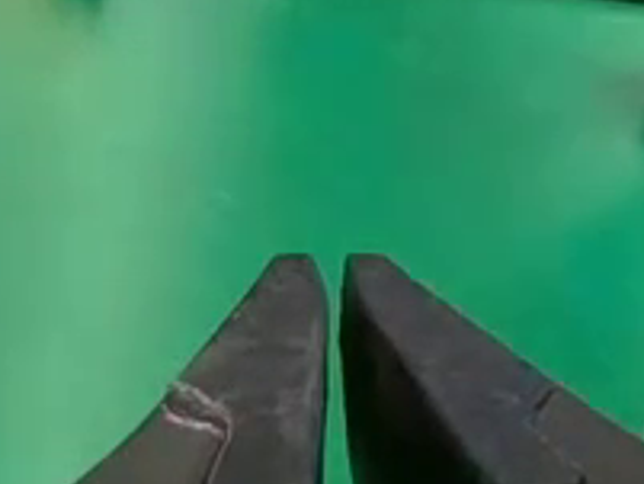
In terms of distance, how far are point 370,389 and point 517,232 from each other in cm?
37.6

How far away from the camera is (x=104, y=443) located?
12.77 inches

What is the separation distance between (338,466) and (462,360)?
0.848 ft

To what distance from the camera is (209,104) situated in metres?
0.502

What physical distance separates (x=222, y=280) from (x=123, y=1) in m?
0.251

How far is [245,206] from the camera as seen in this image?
17.29 inches

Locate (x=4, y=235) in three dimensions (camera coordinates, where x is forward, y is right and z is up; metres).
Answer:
(0.395, -0.122, 0.003)

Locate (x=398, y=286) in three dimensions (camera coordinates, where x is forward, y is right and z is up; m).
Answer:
(0.098, 0.007, -0.004)

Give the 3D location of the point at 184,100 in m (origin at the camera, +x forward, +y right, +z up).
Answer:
(0.501, -0.067, 0.069)

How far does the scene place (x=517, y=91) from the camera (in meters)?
0.571

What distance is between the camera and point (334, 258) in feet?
1.382

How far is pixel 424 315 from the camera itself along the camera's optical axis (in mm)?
91

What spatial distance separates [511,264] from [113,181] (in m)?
0.168

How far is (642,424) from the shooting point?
0.376 m

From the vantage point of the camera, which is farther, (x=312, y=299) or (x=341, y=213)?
(x=341, y=213)

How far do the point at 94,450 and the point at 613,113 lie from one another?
35.8 centimetres

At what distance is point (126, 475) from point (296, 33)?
535 millimetres

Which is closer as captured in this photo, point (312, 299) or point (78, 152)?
point (312, 299)

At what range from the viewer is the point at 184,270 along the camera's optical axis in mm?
398

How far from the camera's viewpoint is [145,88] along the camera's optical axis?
1.662 feet
